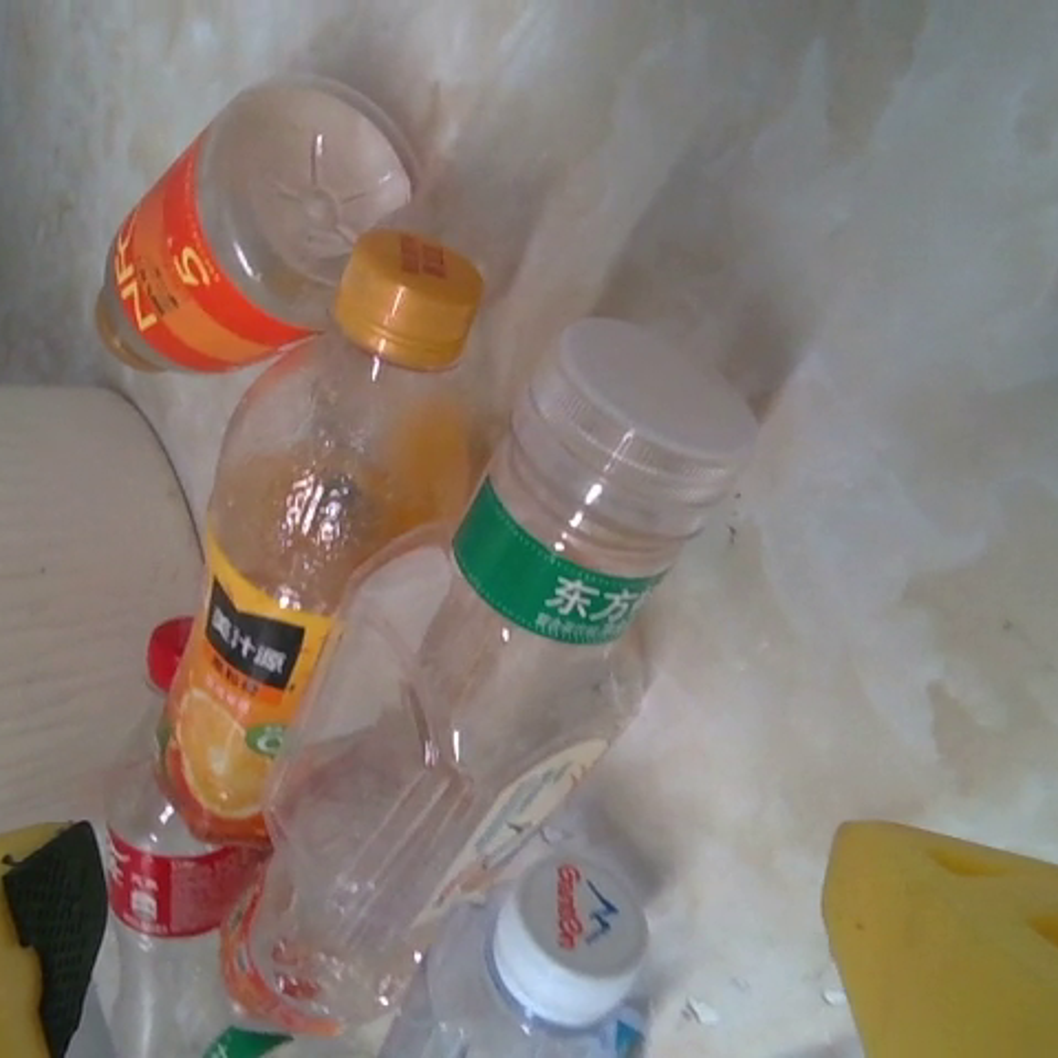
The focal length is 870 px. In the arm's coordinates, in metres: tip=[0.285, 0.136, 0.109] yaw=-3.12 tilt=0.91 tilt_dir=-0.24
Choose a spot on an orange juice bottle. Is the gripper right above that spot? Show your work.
Orange juice bottle: pixel (307, 574)
Where the gripper would land: (893, 650)
Gap right in the picture ≈ -0.116 m
Gap up in the picture ≈ -0.002 m
Picture right, in the arm's axes = (cos(yaw), sin(yaw)) = (cos(-3.12), sin(-3.12)) = (-1.000, -0.022)
Picture up, in the arm's axes = (-sin(yaw), cos(yaw)) = (0.022, -1.000)
Move = gap right * picture right + gap up * picture up = -0.116 * (-1.000, -0.022) + (-0.002) * (0.022, -1.000) = (0.116, 0.005) m
Target = tip + move = (0.285, 0.136) + (0.116, 0.005) = (0.401, 0.141) m
Length of the move = sqrt(0.116^2 + 0.005^2) = 0.116 m
Lined up (within 0.02 m)? 0.116 >= 0.02, so no
